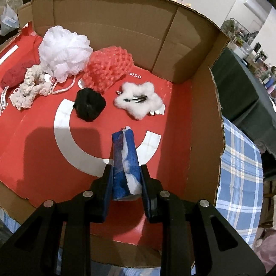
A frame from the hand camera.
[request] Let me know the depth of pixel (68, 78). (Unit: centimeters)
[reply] 16.3
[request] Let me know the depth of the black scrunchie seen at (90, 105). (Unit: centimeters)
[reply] 12.8
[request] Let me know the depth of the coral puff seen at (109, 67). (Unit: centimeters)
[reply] 14.5
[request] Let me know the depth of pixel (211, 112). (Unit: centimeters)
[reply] 11.9
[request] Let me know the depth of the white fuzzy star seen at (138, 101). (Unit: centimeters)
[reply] 16.8
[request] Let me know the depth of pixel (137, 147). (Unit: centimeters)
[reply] 15.5
